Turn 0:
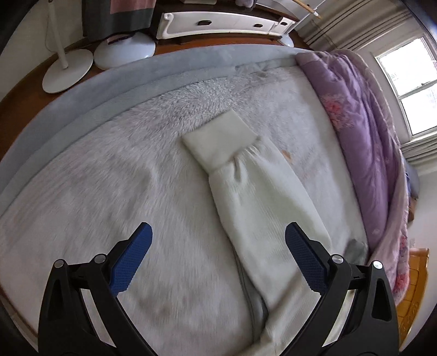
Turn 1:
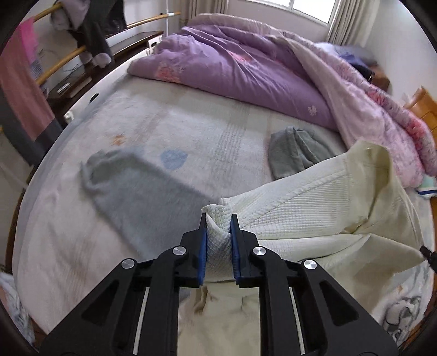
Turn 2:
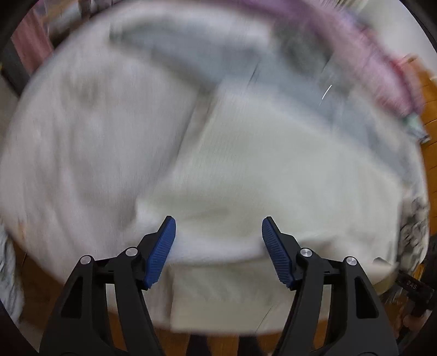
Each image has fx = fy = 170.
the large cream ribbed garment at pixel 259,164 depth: 229mm.
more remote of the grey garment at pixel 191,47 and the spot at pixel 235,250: The grey garment at pixel 191,47.
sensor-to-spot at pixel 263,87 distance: 271mm.
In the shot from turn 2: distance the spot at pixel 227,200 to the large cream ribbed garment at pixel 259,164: 69mm.
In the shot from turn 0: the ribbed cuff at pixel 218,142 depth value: 232mm.
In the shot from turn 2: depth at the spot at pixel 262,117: 250mm.
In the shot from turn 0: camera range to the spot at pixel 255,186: 239mm.
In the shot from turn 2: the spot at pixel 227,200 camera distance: 208mm.
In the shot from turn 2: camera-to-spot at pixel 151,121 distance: 219mm.
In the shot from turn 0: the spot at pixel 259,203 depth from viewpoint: 237mm.
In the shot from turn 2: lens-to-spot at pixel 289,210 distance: 218mm.
